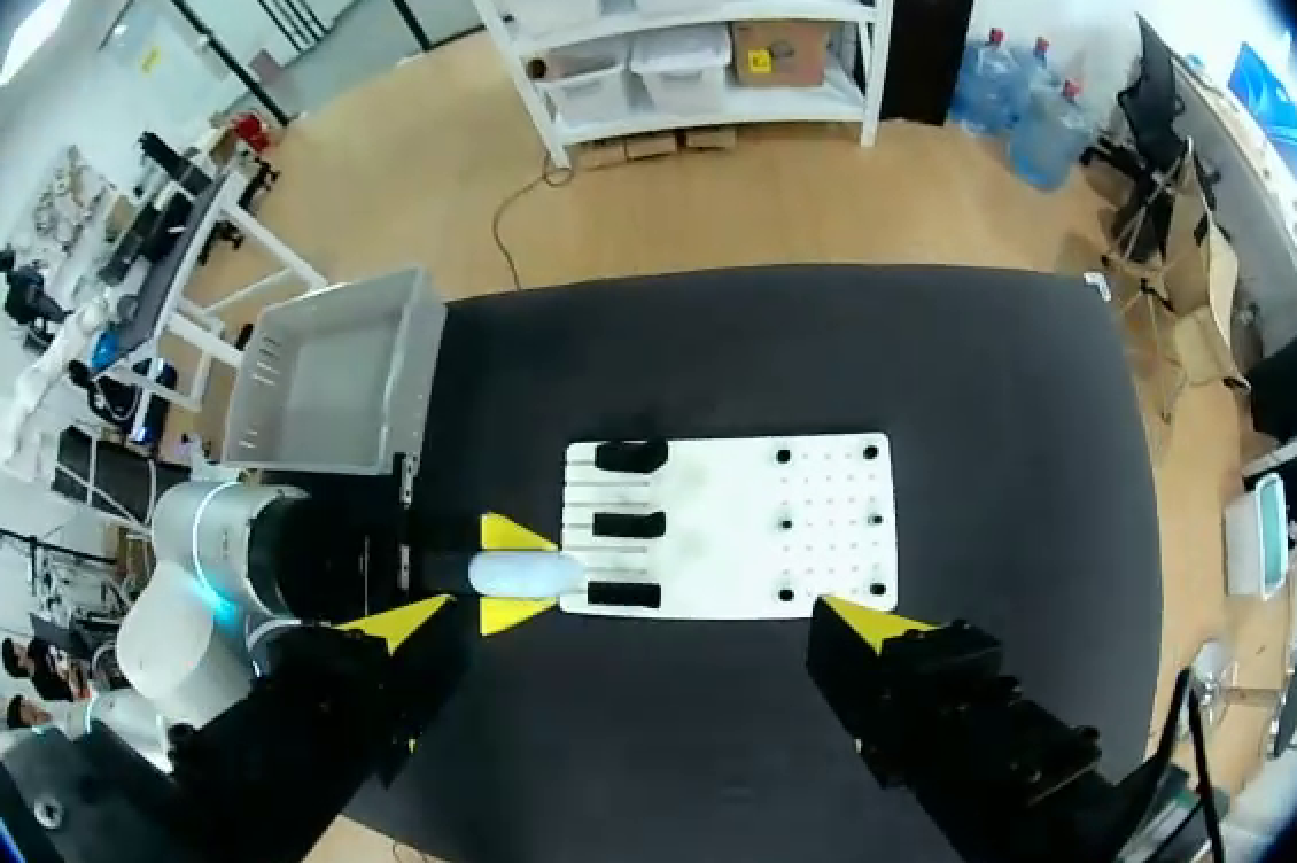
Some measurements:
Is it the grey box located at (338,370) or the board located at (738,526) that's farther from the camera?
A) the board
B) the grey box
B) the grey box
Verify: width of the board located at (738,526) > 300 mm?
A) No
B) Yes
A) No
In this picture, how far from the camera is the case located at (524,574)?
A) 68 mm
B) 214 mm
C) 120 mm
B) 214 mm
